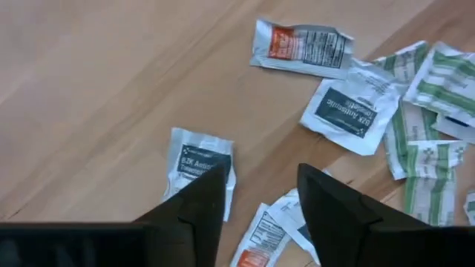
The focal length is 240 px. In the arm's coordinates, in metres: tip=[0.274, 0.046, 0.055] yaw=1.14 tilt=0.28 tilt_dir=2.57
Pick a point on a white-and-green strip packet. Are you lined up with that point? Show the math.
White-and-green strip packet: pixel (413, 119)
Going straight down, the gripper lands at: (250, 158)
Error right in the picture ≈ 0.108 m
Error up in the picture ≈ 0.026 m
Picture right, in the arm's axes = (cos(yaw), sin(yaw)) = (cos(1.14), sin(1.14)) = (0.418, 0.909)
Picture up, in the arm's axes = (-sin(yaw), cos(yaw)) = (-0.909, 0.418)
Move = error right * picture right + error up * picture up = 0.108 * (0.418, 0.909) + 0.026 * (-0.909, 0.418) = (0.022, 0.109) m
Goal = tip + move = (0.274, 0.046) + (0.022, 0.109) = (0.296, 0.155) m
Distance to move = sqrt(0.022^2 + 0.109^2) = 0.111 m
Lined up (within 0.02 m)? 0.111 >= 0.02, so no
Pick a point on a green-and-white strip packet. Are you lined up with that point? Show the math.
Green-and-white strip packet: pixel (441, 91)
Going straight down, the gripper lands at: (250, 158)
Error right in the picture ≈ 0.123 m
Error up in the picture ≈ 0.044 m
Picture right, in the arm's axes = (cos(yaw), sin(yaw)) = (cos(1.14), sin(1.14)) = (0.418, 0.909)
Picture up, in the arm's axes = (-sin(yaw), cos(yaw)) = (-0.909, 0.418)
Move = error right * picture right + error up * picture up = 0.123 * (0.418, 0.909) + 0.044 * (-0.909, 0.418) = (0.011, 0.130) m
Goal = tip + move = (0.274, 0.046) + (0.011, 0.130) = (0.285, 0.176) m
Distance to move = sqrt(0.011^2 + 0.130^2) = 0.130 m
Lined up (within 0.02 m)? 0.130 >= 0.02, so no
